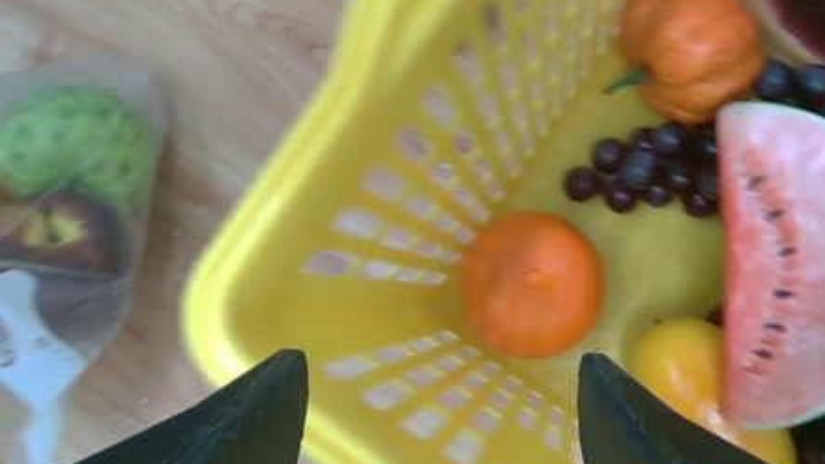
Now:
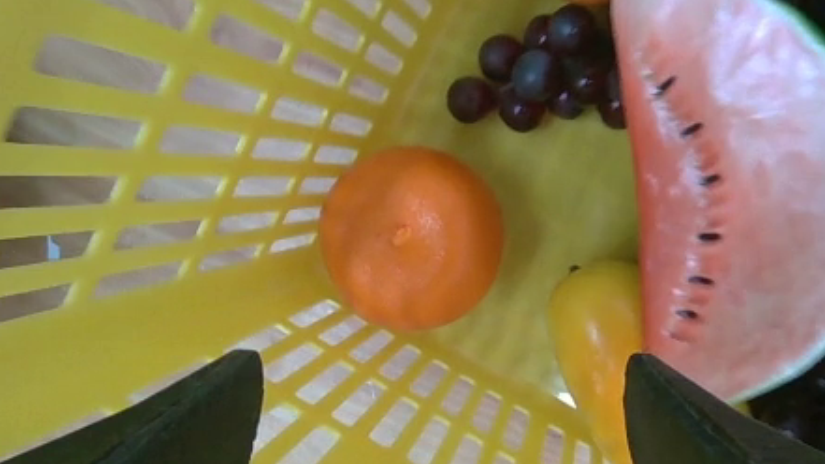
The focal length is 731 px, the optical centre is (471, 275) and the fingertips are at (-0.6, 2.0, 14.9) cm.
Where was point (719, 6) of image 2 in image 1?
[801, 128]
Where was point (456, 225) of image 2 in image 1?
[576, 274]
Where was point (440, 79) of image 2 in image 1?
[555, 167]
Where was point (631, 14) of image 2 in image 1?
[733, 127]
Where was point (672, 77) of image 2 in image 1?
[762, 175]
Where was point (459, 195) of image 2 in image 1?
[579, 252]
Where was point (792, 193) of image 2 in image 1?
out of view
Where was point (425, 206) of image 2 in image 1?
[555, 256]
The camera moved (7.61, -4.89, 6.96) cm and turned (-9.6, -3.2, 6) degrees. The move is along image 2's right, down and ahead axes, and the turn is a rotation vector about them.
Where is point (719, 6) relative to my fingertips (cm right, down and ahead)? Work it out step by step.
In image 1: (801, 128)
Lens distortion: small
With the camera's turn undone = (801, 128) rotated by (9.6, 3.2, -6) degrees = (846, -51)
Shift in x = 846 − 719 = 127 px
Pixels from centre = 846 − 471 = 375 px
Depth = (focal length × move right − pixels from centre × move ahead) ÷ shift = (731 × 7.61 − 375 × 6.96) ÷ 127 = (5562.91 − 2610) ÷ 127 = 2952.91 ÷ 127 = 23.3 cm
Right of the camera = (x − centre x) × depth ÷ focal length = (719 − 471) × 23.3 ÷ 731 = 7.9 cm
Down from the camera = (y − centre y) × depth ÷ focal length = (6 − 275) × 23.3 ÷ 731 = -8.6 cm
Offset = (right, down, depth) − fingertips = (7.9, -8.6, 23.3) − (-0.6, 2.0, 14.9) = (8.5, -10.6, 8.4) cm
Would the fingertips close on that exact spot? no
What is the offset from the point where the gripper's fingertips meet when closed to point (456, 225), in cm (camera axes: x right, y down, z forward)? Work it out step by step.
In image 1: (576, 274)
Lens distortion: small
With the camera's turn undone = (576, 274) rotated by (9.6, 3.2, -6) degrees = (613, 136)
Shift in x = 613 − 456 = 157 px
Pixels from centre = 613 − 471 = 142 px
Depth = (focal length × move right − pixels from centre × move ahead) ÷ shift = (731 × 7.61 − 142 × 6.96) ÷ 157 = (5562.91 − 988.32) ÷ 157 = 4574.59 ÷ 157 = 29.1 cm
Right of the camera = (x − centre x) × depth ÷ focal length = (456 − 471) × 29.1 ÷ 731 = -0.6 cm
Down from the camera = (y − centre y) × depth ÷ focal length = (225 − 275) × 29.1 ÷ 731 = -2.0 cm
Offset = (right, down, depth) − fingertips = (-0.6, -2.0, 29.1) − (-0.6, 2.0, 14.9) = (0.0, -4.0, 14.2) cm
Would the fingertips close on that exact spot? no
